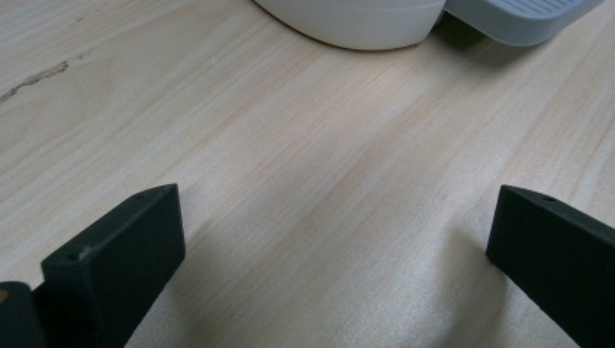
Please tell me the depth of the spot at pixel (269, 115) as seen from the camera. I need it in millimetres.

The camera is 121 mm from the spot at pixel (269, 115).

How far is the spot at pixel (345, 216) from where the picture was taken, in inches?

4.1 in or so.

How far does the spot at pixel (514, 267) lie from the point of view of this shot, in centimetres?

Depth: 7.7 cm.

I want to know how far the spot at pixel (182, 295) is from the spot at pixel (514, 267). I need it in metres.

About 0.090 m apart.

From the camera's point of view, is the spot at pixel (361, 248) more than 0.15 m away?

Nope

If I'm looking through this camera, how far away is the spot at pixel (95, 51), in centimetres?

Roughly 13.6 cm from the viewpoint.

